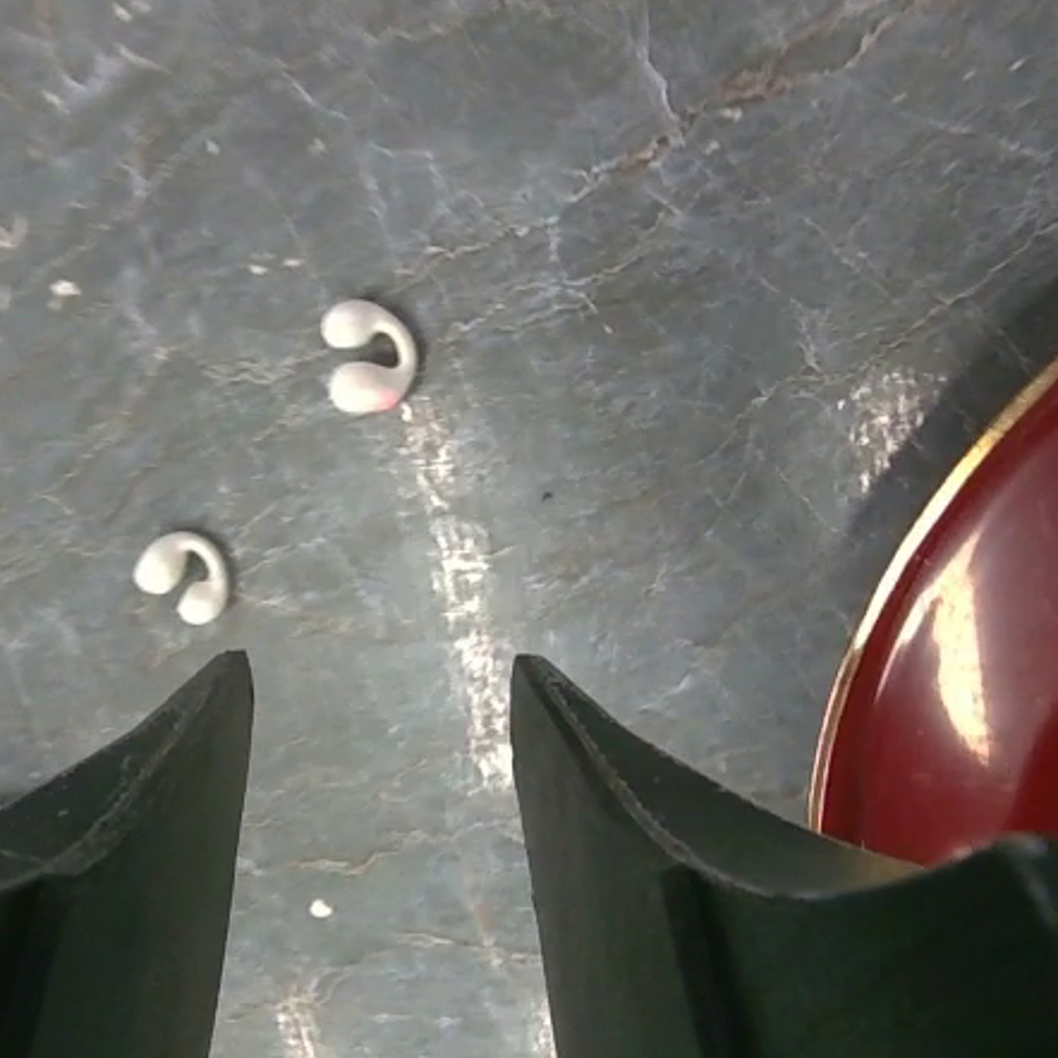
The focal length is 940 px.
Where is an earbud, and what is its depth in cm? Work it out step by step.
Pixel: (161, 568)
Edge pixels: (150, 547), (225, 602)
Apparent span = √((225 − 150)² + (602 − 547)²) = 93 px
Real span ≈ 2.7 cm
Distance from the camera = focal length × real span ÷ apparent span = 940 × 2.7 ÷ 93 = 27.3 cm
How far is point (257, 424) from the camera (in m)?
0.26
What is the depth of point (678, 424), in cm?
21.7
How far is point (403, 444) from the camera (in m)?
0.24
